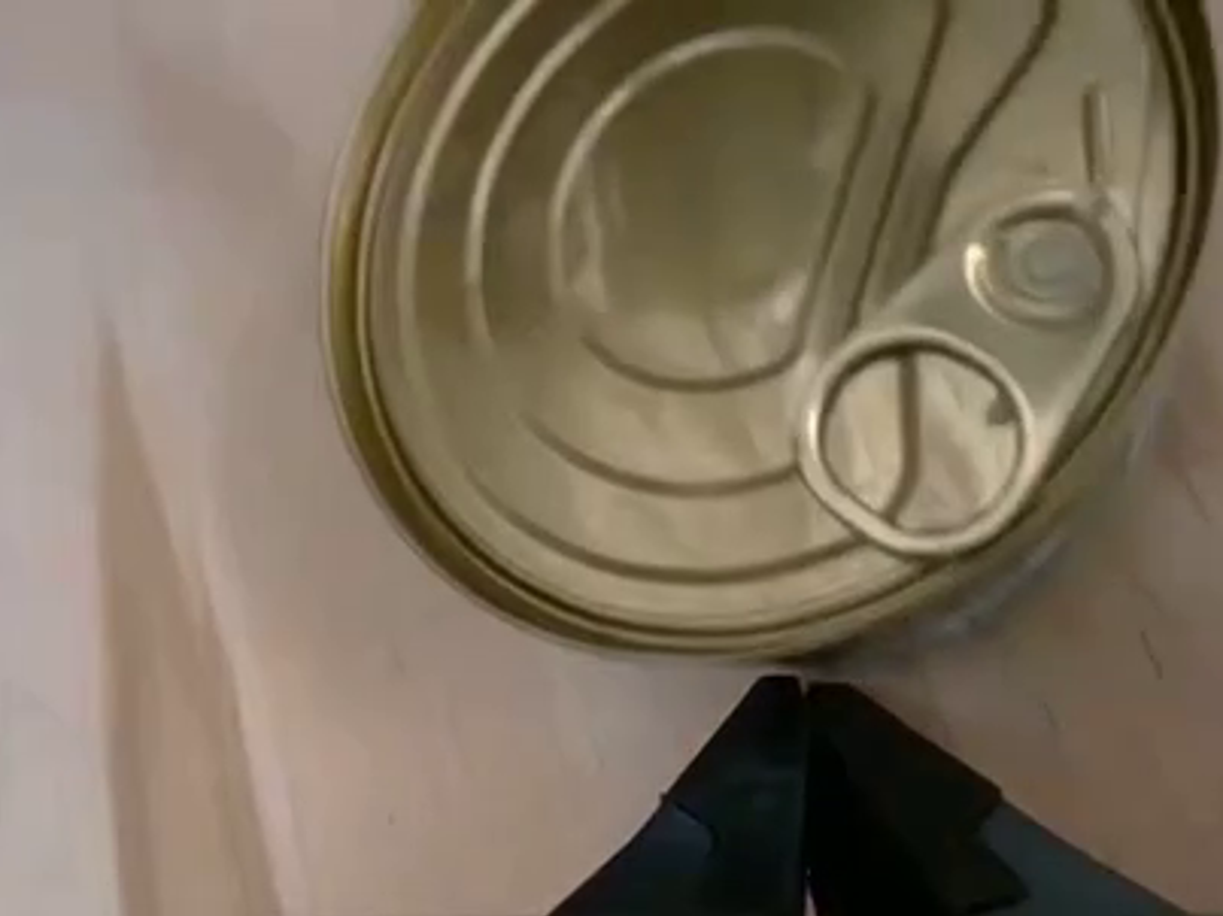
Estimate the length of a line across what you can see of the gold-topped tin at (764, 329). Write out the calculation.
Actual size ~ 8.2 cm
Endpoints: (329, 329), (1166, 329)
Size in the image = 1166 - 329 = 837 px
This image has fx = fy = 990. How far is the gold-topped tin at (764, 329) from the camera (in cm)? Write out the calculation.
Distance from the camera = focal length * actual size / size in the image = 990 * 8.2 / 837 = 9.7 cm
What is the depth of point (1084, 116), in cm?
8.9
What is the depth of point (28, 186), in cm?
17.7
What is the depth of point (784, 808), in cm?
7.3
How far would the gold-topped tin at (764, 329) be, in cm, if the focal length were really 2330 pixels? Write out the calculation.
Distance from the camera = focal length * actual size / size in the image = 2330 * 8.2 / 837 = 22.8 cm
